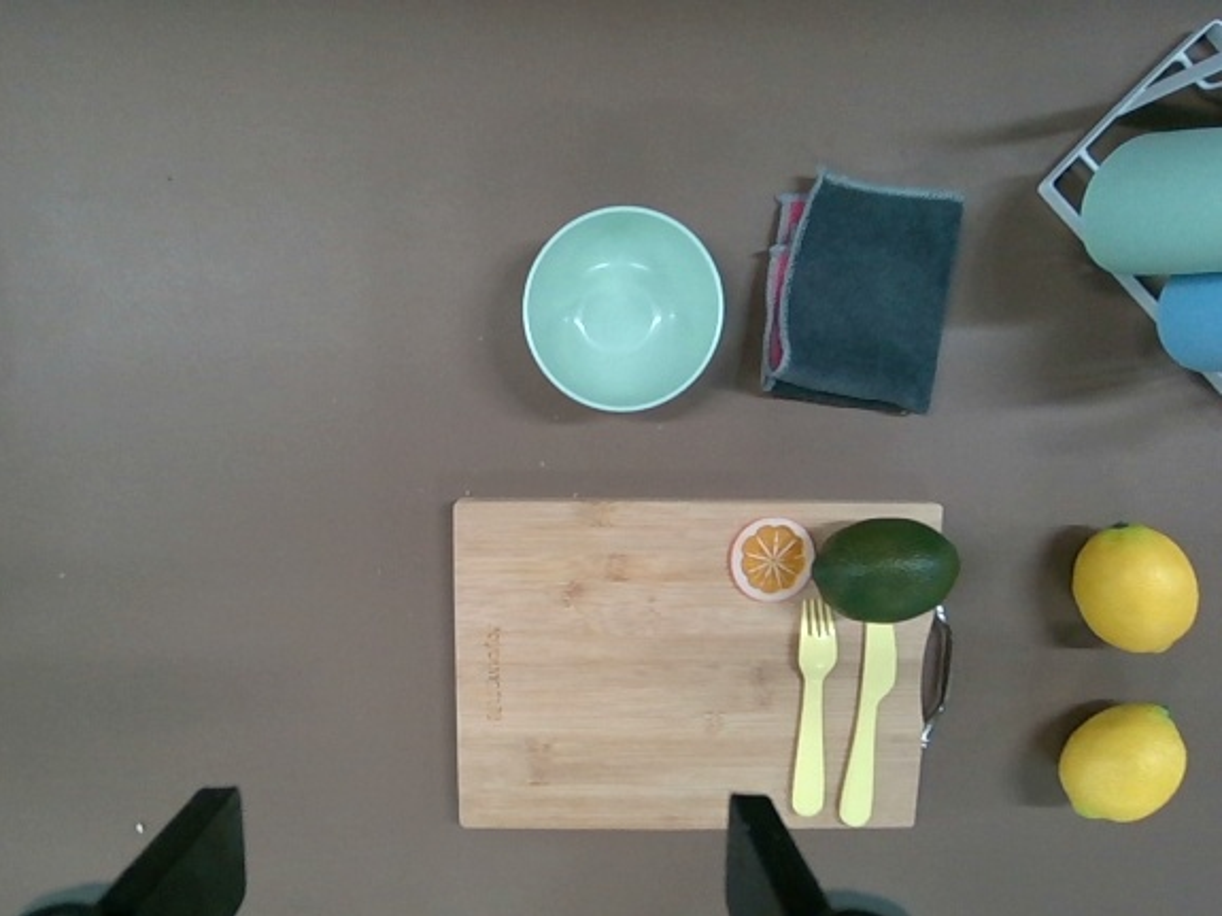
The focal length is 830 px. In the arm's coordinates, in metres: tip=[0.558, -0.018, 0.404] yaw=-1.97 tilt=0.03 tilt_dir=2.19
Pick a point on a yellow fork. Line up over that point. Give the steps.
Yellow fork: pixel (819, 653)
Where the gripper would land: (535, 518)
Gap right in the image ≈ 0.193 m
Gap up in the image ≈ -0.094 m
Image right, in the arm's axes = (cos(yaw), sin(yaw)) = (cos(-1.97), sin(-1.97)) = (-0.389, -0.921)
Image up, in the arm's axes = (-sin(yaw), cos(yaw)) = (0.921, -0.389)
Move = gap right × image right + gap up × image up = 0.193 × (-0.389, -0.921) + (-0.094) × (0.921, -0.389) = (-0.162, -0.141) m
Goal = tip + move = (0.558, -0.018) + (-0.162, -0.141) = (0.396, -0.159) m
Distance to move = √((-0.162)² + (-0.141)²) = 0.215 m
Lined up to begin with (within 0.02 m)? 0.215 ≥ 0.02, so no
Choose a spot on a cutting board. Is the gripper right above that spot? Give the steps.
Cutting board: pixel (630, 691)
Where the gripper would land: (535, 518)
Gap right in the image ≈ 0.064 m
Gap up in the image ≈ -0.124 m
Image right, in the arm's axes = (cos(yaw), sin(yaw)) = (cos(-1.97), sin(-1.97)) = (-0.389, -0.921)
Image up, in the arm's axes = (-sin(yaw), cos(yaw)) = (0.921, -0.389)
Move = gap right × image right + gap up × image up = 0.064 × (-0.389, -0.921) + (-0.124) × (0.921, -0.389) = (-0.139, -0.011) m
Goal = tip + move = (0.558, -0.018) + (-0.139, -0.011) = (0.419, -0.029) m
Distance to move = √((-0.139)² + (-0.011)²) = 0.139 m
Lined up (within 0.02 m)? 0.139 ≥ 0.02, so no
